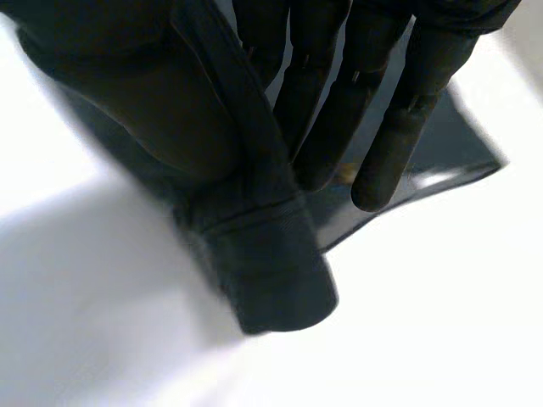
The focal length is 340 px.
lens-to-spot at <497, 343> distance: 27.0 cm
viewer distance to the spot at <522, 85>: 58.0 cm
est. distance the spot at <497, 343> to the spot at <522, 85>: 51.4 cm
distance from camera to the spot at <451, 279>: 27.0 cm
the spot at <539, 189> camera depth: 42.6 cm
